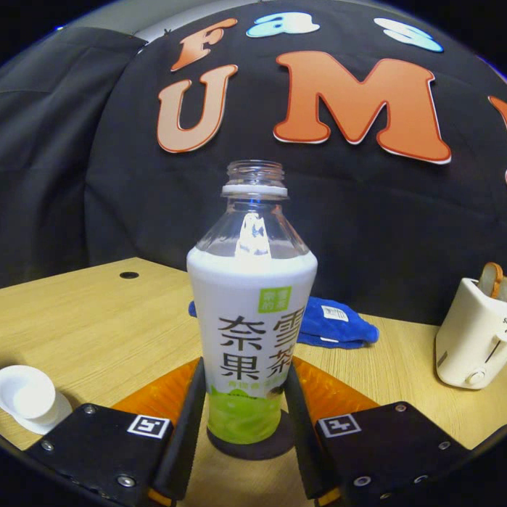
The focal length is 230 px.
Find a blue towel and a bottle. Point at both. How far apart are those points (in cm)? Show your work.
Blue towel: at (336, 328), depth ~ 35.5 cm
Bottle: at (252, 263), depth ~ 8.5 cm
Gap across the image ~ 20.1 cm
Depth gap = 35.5 - 8.5 = 27.0 cm
Straight-line distance = sqrt(gap across the image**2 + depth gap**2) = sqrt(20.1**2 + 27.0**2) = 33.7 cm
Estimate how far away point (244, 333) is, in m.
0.092
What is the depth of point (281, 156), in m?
0.416
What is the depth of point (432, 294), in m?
0.349
